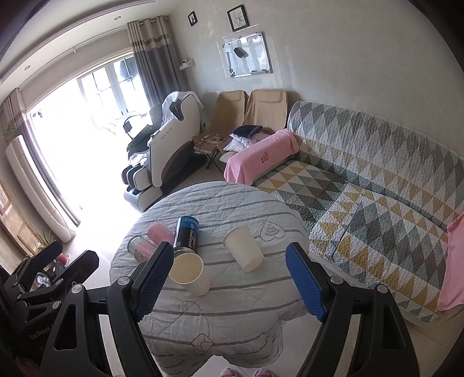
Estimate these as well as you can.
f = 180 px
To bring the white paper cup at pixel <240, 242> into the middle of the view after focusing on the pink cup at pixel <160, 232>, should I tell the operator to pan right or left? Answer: Right.
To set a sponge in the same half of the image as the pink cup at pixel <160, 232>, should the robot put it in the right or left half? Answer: Left.
